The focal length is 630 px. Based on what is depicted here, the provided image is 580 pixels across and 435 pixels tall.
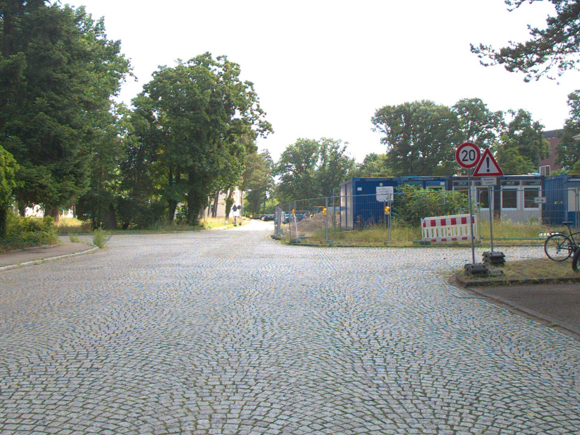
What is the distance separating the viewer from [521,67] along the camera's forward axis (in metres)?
18.6

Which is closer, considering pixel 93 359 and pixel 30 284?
pixel 93 359

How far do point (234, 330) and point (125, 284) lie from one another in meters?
5.84

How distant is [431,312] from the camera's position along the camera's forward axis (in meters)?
10.0

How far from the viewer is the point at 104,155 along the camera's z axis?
53781 mm

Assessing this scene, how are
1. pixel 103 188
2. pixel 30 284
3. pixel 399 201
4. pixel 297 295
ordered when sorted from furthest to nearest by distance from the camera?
pixel 103 188
pixel 399 201
pixel 30 284
pixel 297 295

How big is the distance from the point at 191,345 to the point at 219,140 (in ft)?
178

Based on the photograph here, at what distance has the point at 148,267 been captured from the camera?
1802cm

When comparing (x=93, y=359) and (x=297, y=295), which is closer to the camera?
(x=93, y=359)

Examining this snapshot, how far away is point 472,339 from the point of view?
25.3 feet

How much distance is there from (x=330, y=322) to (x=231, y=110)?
57.2 meters

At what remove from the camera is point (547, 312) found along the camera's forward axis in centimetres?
1010

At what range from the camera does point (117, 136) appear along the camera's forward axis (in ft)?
171

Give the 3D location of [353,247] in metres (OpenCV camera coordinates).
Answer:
(2.58, 1.14, 25.86)

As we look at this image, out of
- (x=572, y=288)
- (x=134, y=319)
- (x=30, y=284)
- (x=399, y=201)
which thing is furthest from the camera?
(x=399, y=201)

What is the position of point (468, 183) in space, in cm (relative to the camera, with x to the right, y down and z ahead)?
(906, -163, 3227)

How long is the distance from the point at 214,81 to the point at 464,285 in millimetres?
50645

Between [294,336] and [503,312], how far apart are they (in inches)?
163

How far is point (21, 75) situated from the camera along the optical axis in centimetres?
2484

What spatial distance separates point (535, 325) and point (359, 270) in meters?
7.95

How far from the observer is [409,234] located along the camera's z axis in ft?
92.5

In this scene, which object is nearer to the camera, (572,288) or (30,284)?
(572,288)

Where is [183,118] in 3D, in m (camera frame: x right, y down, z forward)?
(-9.98, -8.90, 59.30)
